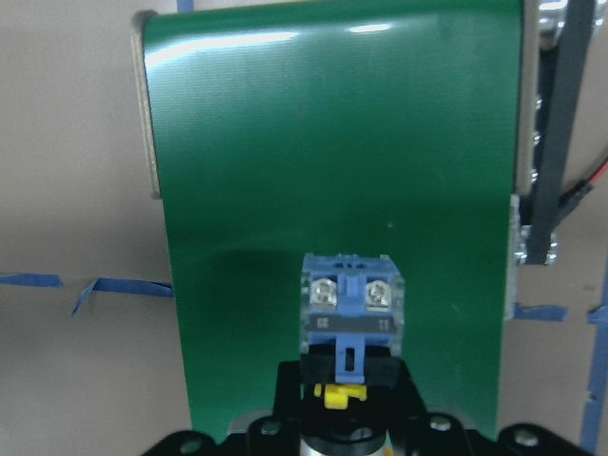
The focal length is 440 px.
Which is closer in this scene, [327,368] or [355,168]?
[327,368]

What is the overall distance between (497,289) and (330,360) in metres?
0.087

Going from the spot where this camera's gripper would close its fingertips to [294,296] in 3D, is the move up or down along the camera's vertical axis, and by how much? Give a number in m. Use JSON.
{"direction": "up", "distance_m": 0.027}

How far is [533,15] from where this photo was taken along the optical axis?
0.513 feet

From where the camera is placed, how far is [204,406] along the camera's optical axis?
0.225m

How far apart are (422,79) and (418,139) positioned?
2.2cm

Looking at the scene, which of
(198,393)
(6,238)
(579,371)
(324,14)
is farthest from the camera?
(6,238)

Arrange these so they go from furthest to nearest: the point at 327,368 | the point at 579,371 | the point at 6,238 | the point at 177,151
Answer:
the point at 6,238, the point at 579,371, the point at 177,151, the point at 327,368

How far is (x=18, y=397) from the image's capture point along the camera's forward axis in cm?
35.0

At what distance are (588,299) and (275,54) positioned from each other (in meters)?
0.215

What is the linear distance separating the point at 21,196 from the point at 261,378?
0.714 feet

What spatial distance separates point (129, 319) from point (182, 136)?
0.174 m

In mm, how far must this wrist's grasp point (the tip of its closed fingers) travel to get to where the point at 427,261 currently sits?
63

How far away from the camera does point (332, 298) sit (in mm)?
138

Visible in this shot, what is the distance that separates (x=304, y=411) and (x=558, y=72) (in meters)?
0.152

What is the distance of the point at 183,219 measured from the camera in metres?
0.200

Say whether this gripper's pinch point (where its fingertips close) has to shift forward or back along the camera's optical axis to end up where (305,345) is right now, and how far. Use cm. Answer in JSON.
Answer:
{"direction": "back", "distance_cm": 2.2}

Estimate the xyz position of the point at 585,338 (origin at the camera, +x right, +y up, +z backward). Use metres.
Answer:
(0.160, -0.063, -0.252)

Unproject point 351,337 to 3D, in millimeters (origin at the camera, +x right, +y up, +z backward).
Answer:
(14, -33, -136)

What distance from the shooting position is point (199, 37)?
0.180m

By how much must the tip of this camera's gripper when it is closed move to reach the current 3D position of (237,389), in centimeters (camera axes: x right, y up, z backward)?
(-4.7, -2.2, -5.9)

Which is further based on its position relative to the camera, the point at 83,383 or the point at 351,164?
the point at 83,383

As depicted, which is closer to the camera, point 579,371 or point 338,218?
point 338,218

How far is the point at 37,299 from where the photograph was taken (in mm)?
322

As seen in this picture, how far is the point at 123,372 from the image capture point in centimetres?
32.3

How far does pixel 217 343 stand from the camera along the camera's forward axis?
0.215 m

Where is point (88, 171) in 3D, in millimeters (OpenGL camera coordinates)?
(-142, 38, -288)
